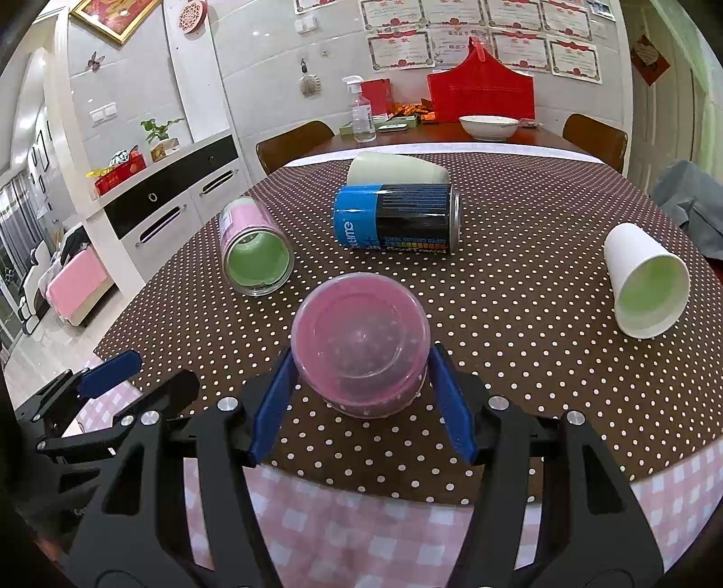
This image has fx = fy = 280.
How distant is the dotted brown table at [520, 326] from the red bag at [479, 95]? A rough figure will do.
Answer:
102 cm
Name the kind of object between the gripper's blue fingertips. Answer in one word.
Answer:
Cup
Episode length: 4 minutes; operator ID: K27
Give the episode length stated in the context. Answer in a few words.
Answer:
4 minutes
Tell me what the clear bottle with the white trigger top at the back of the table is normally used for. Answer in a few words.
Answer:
Spraying liquid
Between the bowl at [488, 127] and the blue-black can at [398, 222], which is nearer the lens?
Answer:
The blue-black can
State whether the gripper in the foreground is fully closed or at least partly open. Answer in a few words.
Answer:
Partly open
Which is the closer of the two, point [304, 218] or the pink-and-green jar at [253, 249]?
Answer:
The pink-and-green jar at [253, 249]
